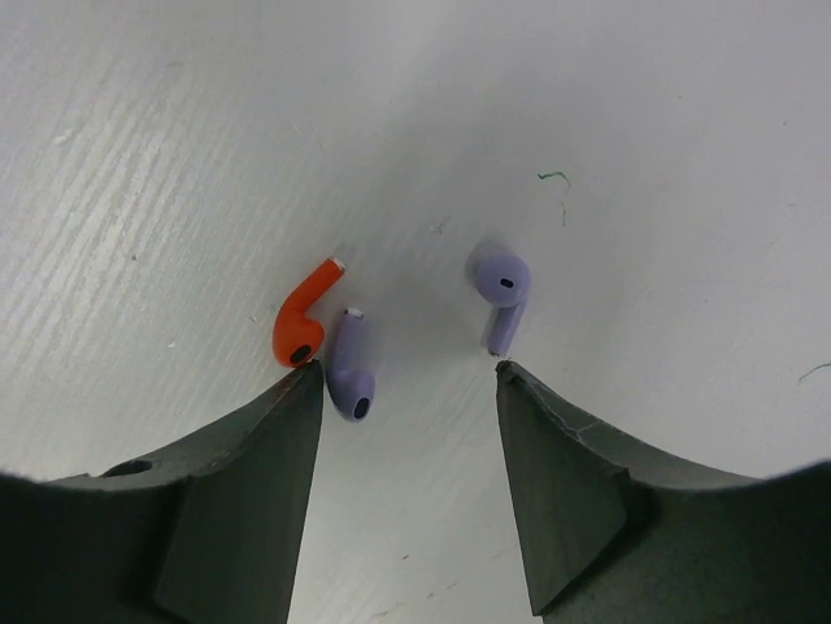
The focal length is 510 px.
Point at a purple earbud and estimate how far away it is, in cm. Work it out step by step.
Position in the image: (351, 386)
Edges: (340, 324), (358, 420)
Size in pixels = √((358 − 340)² + (420 − 324)²) = 98 px
True size ≈ 2.8 cm
Depth = focal length × true size ÷ size in pixels = 510 × 2.8 ÷ 98 = 14.6 cm
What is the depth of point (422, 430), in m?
0.17
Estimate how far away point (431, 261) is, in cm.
15.0
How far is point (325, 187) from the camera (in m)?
0.14
